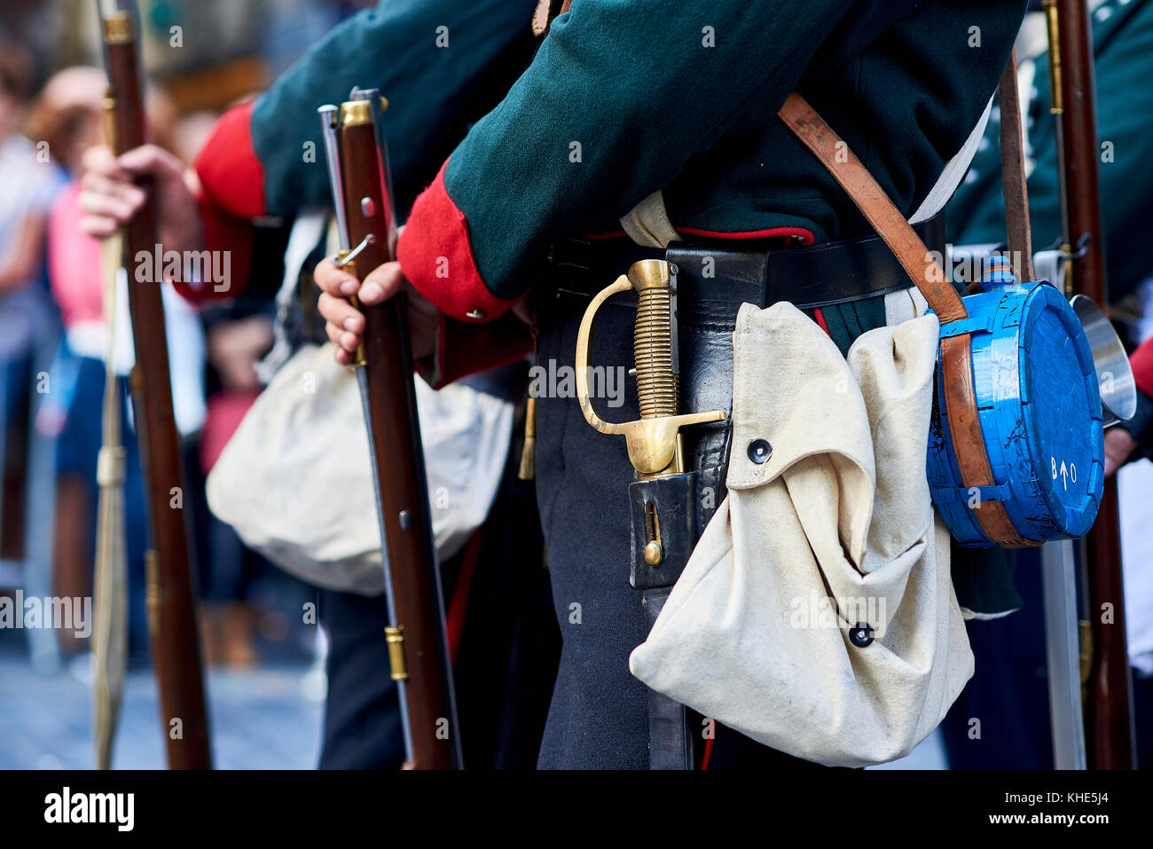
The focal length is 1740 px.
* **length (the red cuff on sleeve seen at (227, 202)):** 0.15 m
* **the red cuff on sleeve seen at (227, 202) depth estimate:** 1.34 m
